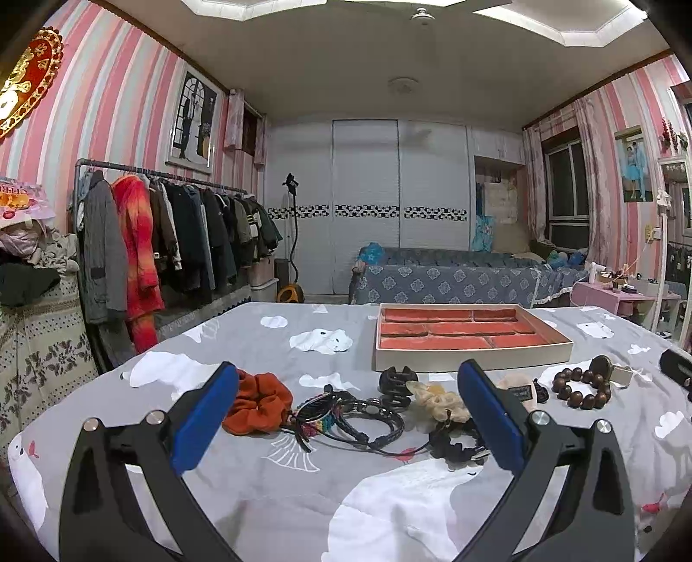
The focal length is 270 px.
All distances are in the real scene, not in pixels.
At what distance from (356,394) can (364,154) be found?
3.63 metres

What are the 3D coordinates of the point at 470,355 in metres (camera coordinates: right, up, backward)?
(0.171, -0.098, -0.330)

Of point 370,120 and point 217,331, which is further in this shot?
point 370,120

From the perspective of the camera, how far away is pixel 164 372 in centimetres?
30.3

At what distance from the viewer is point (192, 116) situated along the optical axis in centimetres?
181.0

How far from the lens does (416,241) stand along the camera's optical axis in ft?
11.61

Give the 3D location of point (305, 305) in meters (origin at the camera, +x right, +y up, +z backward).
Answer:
(-0.102, -0.054, -0.658)

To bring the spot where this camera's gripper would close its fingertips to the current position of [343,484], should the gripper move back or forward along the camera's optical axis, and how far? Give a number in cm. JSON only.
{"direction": "forward", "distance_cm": 3.5}

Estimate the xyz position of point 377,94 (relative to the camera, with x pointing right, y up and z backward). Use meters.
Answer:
(0.394, 2.380, -2.725)

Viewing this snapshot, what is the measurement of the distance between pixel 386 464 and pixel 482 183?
13.551ft

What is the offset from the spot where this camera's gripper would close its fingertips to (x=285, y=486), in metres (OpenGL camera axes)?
(-0.047, -0.124, -0.029)

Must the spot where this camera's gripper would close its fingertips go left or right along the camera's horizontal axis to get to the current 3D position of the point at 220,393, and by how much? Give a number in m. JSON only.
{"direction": "left", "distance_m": 0.045}

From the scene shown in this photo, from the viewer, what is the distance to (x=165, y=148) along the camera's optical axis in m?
1.58

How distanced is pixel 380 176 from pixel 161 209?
289.8 cm

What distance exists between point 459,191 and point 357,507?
12.573 feet

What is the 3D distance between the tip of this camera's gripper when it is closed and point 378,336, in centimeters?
27.1

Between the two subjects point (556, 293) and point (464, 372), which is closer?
point (464, 372)

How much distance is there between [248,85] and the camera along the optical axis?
2301 mm

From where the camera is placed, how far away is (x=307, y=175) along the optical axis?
3502mm

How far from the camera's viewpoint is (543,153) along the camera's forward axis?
265.7 cm

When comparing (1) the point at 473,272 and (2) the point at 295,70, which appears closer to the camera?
(1) the point at 473,272

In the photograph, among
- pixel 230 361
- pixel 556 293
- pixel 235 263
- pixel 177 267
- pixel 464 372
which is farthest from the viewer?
pixel 235 263

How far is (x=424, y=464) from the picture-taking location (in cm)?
18.1

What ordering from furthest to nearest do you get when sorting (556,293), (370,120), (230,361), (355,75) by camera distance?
(370,120)
(355,75)
(556,293)
(230,361)

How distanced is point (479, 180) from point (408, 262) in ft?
6.31

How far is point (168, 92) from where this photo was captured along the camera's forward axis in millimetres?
1384

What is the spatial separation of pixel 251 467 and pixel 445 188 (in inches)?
148.93
